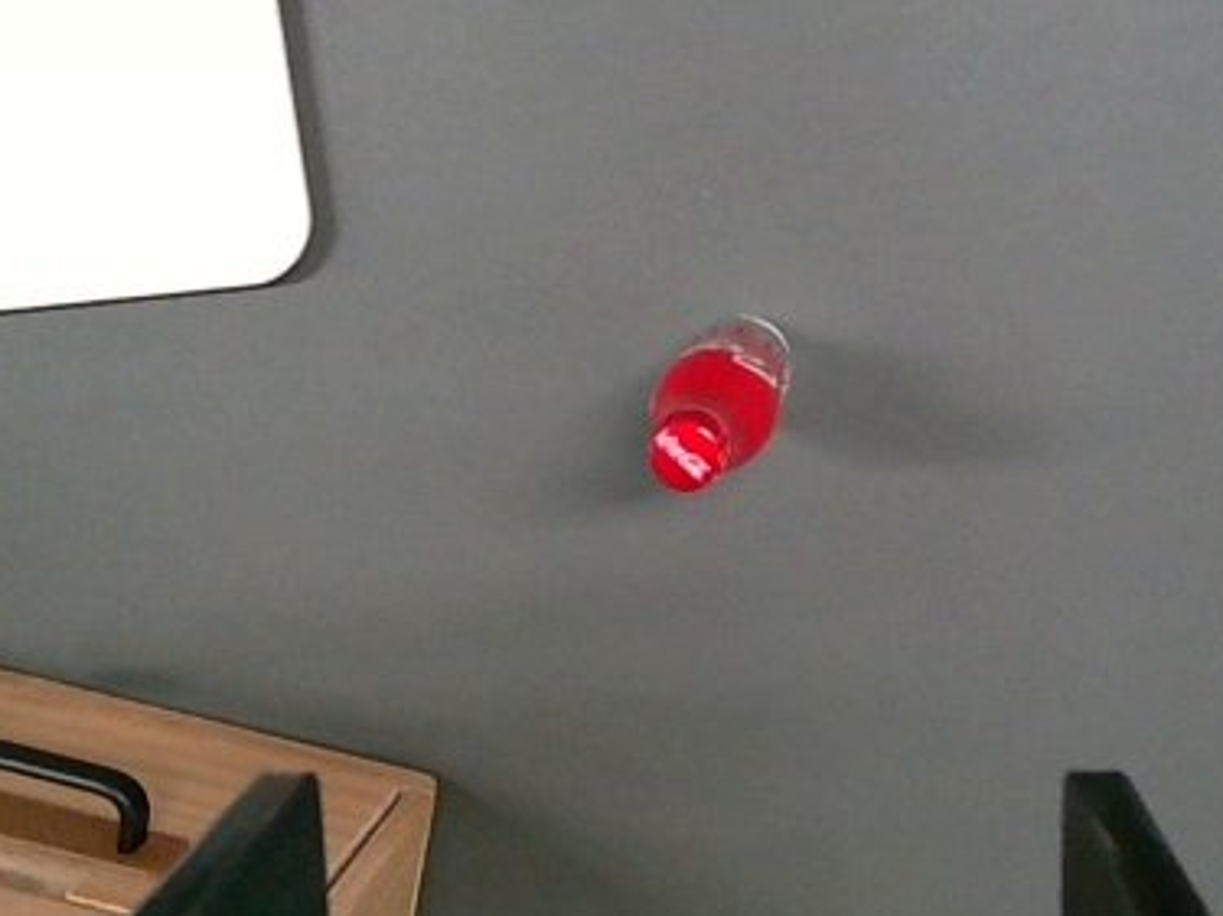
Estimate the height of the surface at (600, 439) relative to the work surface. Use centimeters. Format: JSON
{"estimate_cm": 0.0}

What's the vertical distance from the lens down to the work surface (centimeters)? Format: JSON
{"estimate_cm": 61.7}

